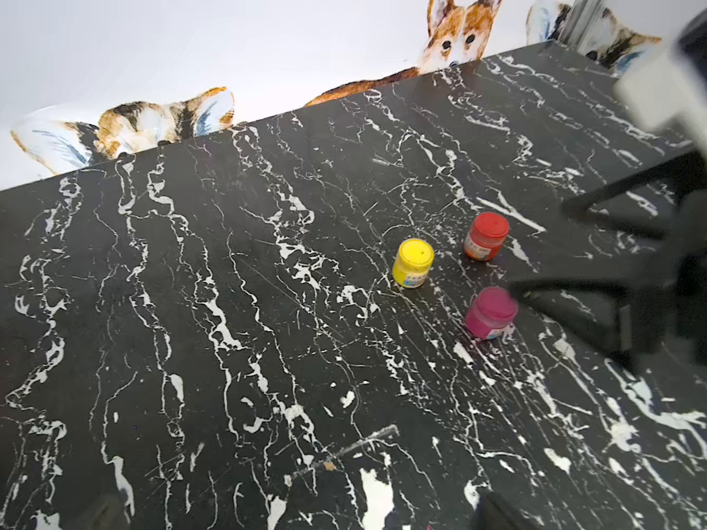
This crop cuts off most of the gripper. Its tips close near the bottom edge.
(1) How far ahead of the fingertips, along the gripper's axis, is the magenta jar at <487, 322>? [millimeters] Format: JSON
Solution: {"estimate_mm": 203}
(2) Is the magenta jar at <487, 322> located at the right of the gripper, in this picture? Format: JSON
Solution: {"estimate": true}
